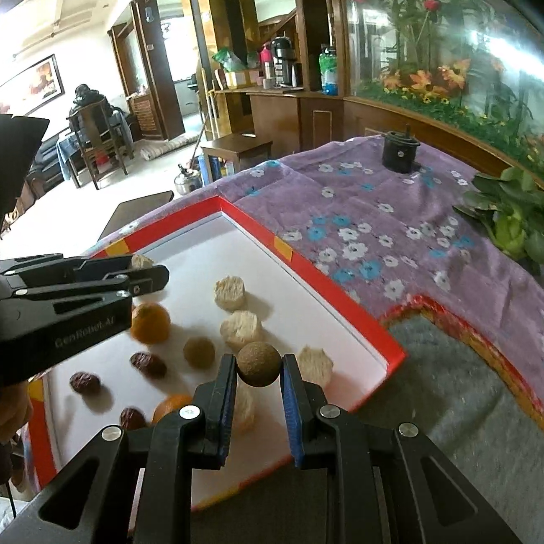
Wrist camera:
From the image, the width of the small brown round fruit at <259, 361> is estimated at 1.9 centimeters.
The small brown round fruit at <259, 361> appears at a camera distance of 10.9 centimeters.
